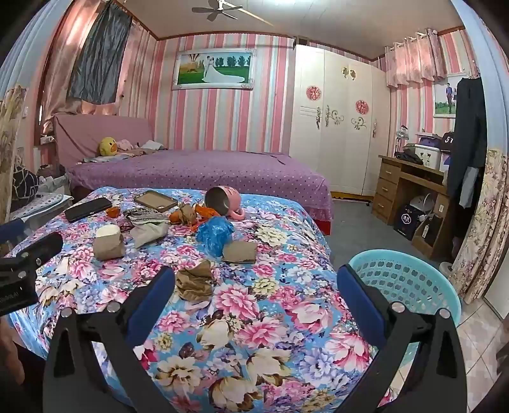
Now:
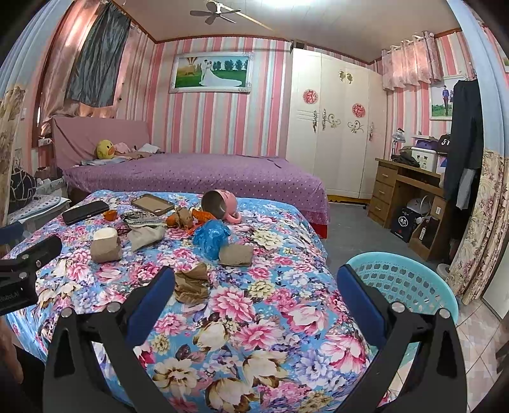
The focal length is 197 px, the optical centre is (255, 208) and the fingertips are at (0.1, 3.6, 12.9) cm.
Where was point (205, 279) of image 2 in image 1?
[209, 276]
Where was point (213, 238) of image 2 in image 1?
[217, 234]
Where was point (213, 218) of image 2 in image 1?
[217, 214]
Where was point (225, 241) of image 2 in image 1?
[229, 238]
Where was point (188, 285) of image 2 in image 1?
[192, 282]
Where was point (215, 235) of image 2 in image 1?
[219, 231]
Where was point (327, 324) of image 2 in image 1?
[331, 322]
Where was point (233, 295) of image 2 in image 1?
[237, 292]
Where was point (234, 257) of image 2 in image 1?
[238, 253]
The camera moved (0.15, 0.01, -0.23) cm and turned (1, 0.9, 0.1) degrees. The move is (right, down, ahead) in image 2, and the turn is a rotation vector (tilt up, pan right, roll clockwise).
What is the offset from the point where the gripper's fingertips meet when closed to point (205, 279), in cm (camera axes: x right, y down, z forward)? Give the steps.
Same point in image 1: (209, 276)
Lens distortion: small
With the camera's turn undone = (209, 276) rotated by (-1, -0.9, -0.1) degrees = (206, 280)
Disparity in x = 206 − 205 = 1 px, too small to triangulate
Depth by eye ≈ 24.2 cm
Right of the camera ≈ -6.6 cm
Down from the camera ≈ 9.4 cm
From the fingertips = (right, down, depth) − fingertips = (-6.6, 9.4, 24.2) − (0.1, 3.6, 12.9) = (-6.7, 5.8, 11.3) cm
Is that point where the fingertips would close? no
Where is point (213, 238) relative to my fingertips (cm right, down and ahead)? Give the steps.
Same point in image 1: (217, 234)
Lens distortion: small
With the camera's turn undone = (217, 234) rotated by (-1, -0.9, -0.1) degrees = (214, 238)
Disparity in x = 214 − 213 = 1 px, too small to triangulate
Depth by eye ≈ 30.6 cm
Right of the camera = (x − centre x) × depth ÷ focal length = (213 − 255) × 30.6 ÷ 197 = -6.5 cm
Down from the camera = (y − centre y) × depth ÷ focal length = (238 − 208) × 30.6 ÷ 197 = 4.7 cm
From the fingertips = (right, down, depth) − fingertips = (-6.5, 4.7, 30.6) − (0.1, 3.6, 12.9) = (-6.6, 1.1, 17.7) cm
Is that point where the fingertips would close? no
